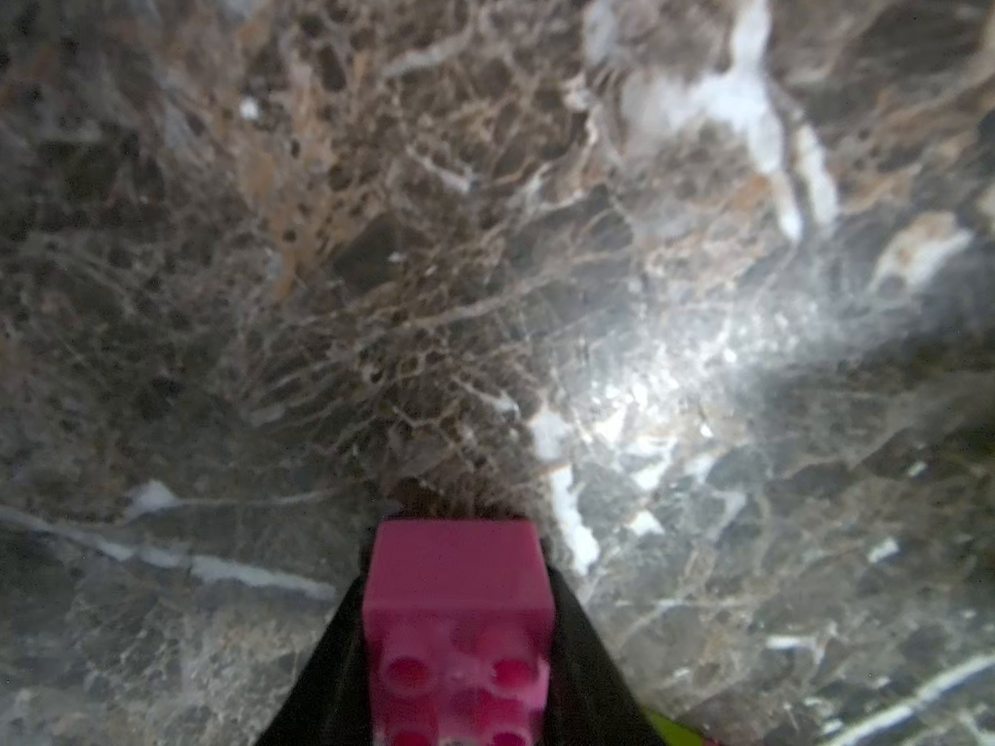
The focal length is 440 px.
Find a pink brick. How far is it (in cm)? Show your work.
Pixel: (456, 599)
Endpoints: (364, 633), (552, 633)
Apparent size = 552 - 364 = 188 px
Actual size ~ 3.2 cm
Depth = focal length * actual size / apparent size = 440 * 3.2 / 188 = 7.5 cm
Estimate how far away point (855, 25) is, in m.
0.063
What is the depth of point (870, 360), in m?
0.079
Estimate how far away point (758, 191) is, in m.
0.070
